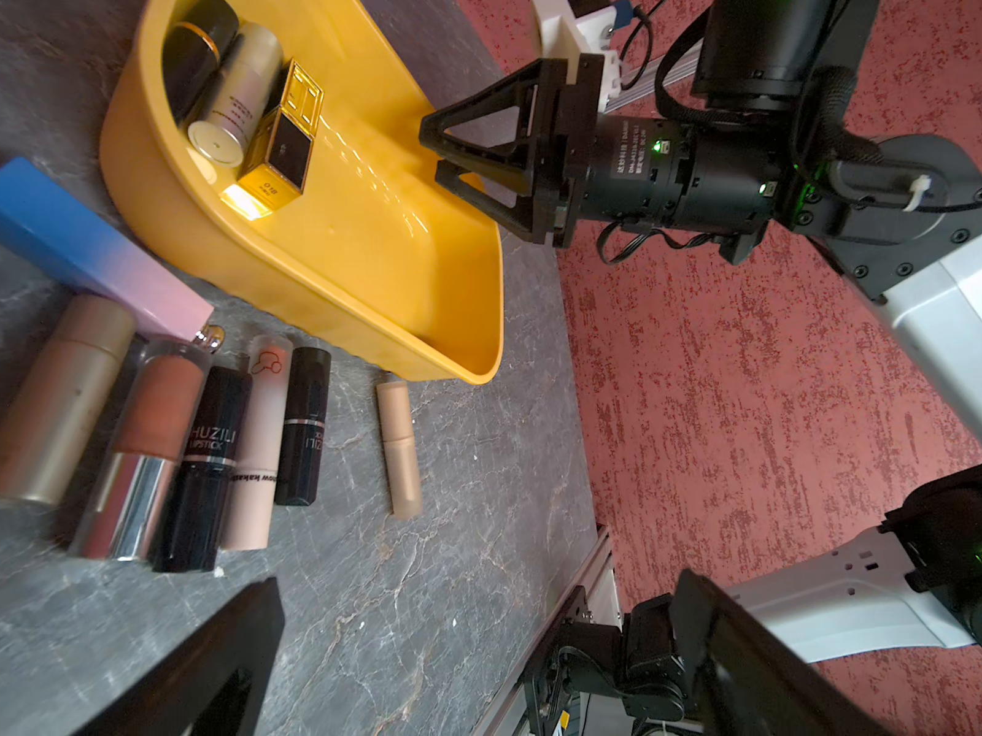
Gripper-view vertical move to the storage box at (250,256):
up
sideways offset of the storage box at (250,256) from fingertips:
8 cm to the left
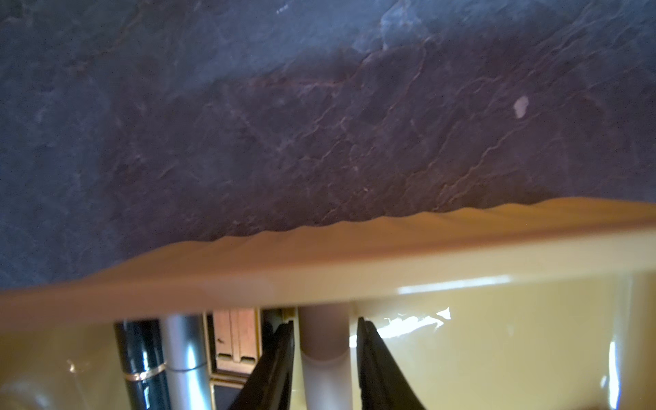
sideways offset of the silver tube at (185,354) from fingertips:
5 cm to the left
